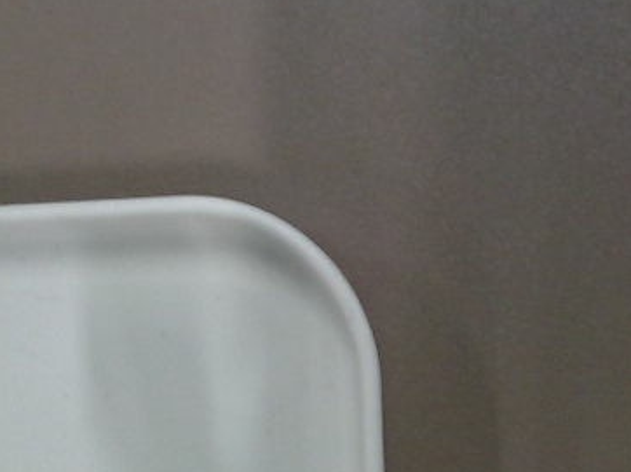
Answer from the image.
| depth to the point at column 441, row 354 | 15.5 centimetres |
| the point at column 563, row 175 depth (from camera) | 14.9 centimetres |
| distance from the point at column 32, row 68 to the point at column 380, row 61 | 7.4 centimetres |
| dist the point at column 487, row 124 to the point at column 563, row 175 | 1.7 centimetres |
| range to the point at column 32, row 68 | 17.3 centimetres |
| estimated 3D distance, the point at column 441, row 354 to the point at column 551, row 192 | 3.7 centimetres |
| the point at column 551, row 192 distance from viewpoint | 15.0 centimetres |
